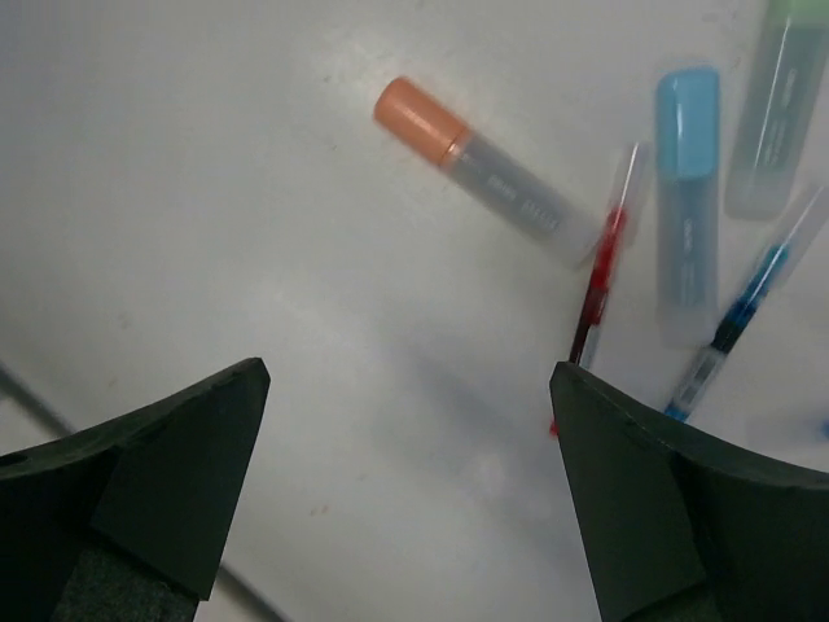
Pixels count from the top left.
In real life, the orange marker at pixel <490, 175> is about 0.119 m long.
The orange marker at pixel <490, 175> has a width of 0.023 m.
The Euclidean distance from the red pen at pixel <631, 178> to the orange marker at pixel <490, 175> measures 0.064 m.
